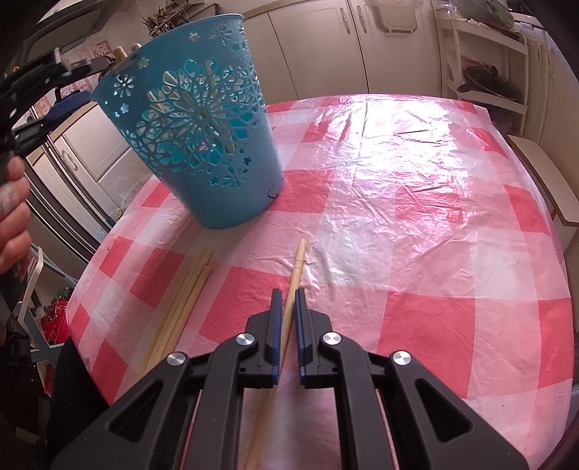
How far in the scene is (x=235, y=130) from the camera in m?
0.131

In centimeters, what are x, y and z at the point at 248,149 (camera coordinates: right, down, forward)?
(-2.9, -6.6, 14.6)

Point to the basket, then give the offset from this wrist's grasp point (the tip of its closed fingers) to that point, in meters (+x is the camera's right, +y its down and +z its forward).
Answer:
(195,133), offset (-0.058, -0.103, -0.013)

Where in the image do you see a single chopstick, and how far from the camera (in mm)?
(297, 267), 145 mm

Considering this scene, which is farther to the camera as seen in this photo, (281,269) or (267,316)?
(281,269)

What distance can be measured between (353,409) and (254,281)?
111 millimetres

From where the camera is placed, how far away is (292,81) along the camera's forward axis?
0.909 meters

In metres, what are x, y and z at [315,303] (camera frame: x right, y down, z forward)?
(0.015, 0.036, 0.125)

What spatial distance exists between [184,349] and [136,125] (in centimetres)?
14.9

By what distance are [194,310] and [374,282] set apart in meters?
0.123

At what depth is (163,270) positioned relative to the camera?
180mm

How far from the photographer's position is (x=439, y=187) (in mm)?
147

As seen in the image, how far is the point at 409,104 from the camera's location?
0.241m

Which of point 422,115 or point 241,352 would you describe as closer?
point 241,352

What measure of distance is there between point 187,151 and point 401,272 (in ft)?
0.496

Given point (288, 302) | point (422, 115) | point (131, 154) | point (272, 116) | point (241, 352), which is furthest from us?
point (131, 154)

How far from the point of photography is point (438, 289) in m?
0.104

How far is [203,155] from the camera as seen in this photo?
5.12 inches

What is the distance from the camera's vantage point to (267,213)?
18.6 cm
